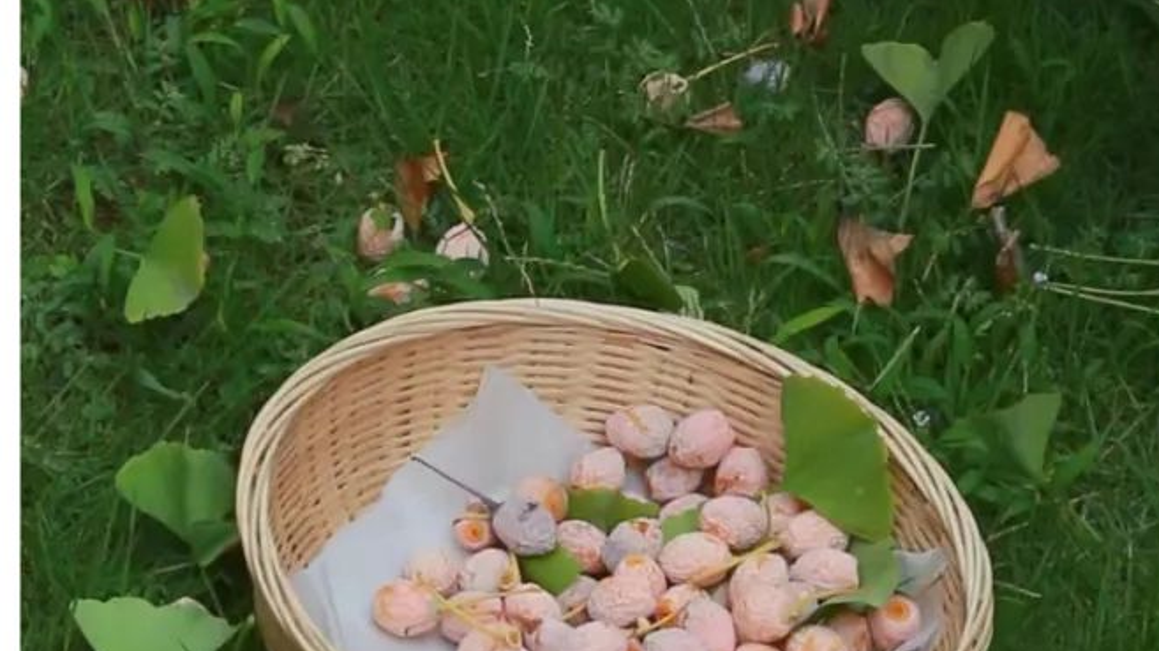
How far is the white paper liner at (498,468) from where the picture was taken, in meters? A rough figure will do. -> Around 1.57 m.
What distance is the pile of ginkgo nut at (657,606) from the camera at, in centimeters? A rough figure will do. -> Estimated at 152 cm.
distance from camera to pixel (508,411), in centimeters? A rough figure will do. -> Depth: 157 cm.
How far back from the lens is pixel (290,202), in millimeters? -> Approximately 1642 mm.
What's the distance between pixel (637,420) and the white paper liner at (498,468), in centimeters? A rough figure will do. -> Estimated: 6 cm.
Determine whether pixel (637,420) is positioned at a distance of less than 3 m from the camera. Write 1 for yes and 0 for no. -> 1
